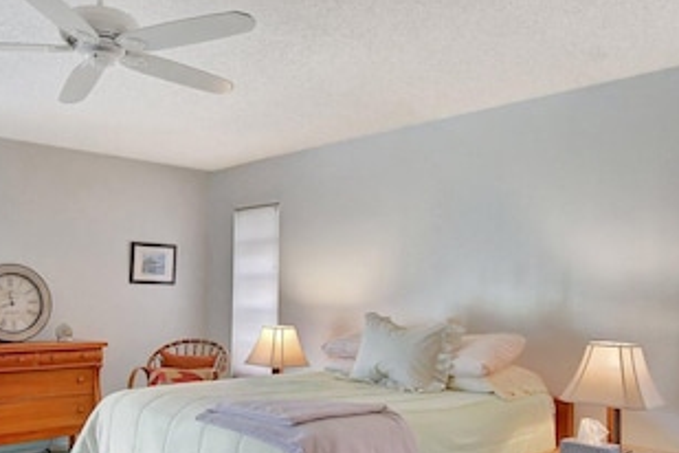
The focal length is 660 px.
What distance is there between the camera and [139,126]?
15.6ft

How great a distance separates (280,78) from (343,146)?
1.53 metres

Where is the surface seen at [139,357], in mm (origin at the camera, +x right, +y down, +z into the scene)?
(-1781, 1172, 5739)

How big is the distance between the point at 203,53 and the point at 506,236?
209 centimetres

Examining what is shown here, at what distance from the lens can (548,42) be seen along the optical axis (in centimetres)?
326

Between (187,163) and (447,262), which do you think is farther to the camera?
(187,163)

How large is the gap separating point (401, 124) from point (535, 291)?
1508 millimetres

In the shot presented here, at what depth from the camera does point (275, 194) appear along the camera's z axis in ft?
18.8

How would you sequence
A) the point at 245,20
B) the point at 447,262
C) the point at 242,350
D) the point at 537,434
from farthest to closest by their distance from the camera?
1. the point at 242,350
2. the point at 447,262
3. the point at 537,434
4. the point at 245,20

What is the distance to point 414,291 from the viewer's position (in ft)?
15.1

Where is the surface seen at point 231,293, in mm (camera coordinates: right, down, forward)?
(-1002, 636, 6075)

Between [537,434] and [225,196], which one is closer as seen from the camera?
[537,434]

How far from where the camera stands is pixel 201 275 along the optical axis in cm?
627

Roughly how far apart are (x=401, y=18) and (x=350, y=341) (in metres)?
2.20

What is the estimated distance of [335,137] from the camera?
201 inches

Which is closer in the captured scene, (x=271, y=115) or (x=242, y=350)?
(x=271, y=115)

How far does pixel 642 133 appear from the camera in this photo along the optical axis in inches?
145

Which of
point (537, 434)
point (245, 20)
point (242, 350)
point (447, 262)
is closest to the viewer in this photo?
point (245, 20)

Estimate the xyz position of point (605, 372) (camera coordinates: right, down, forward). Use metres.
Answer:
(1.23, 0.69, 3.05)

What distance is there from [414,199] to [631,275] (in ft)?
5.17

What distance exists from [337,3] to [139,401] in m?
2.01

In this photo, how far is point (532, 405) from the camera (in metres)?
3.42

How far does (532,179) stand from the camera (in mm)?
4076
